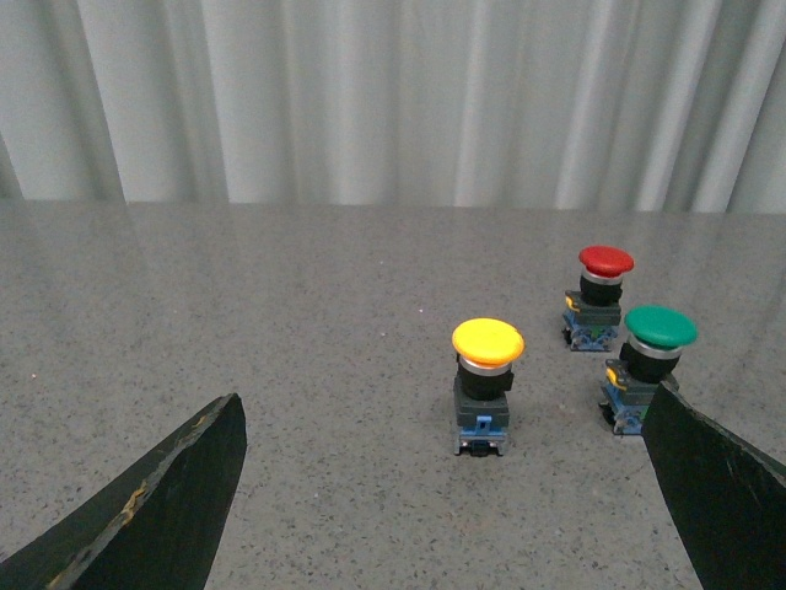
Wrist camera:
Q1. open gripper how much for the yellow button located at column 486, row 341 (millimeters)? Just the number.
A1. 38

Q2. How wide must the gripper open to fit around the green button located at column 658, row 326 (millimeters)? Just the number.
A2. 37

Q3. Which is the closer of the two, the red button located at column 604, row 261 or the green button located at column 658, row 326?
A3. green button

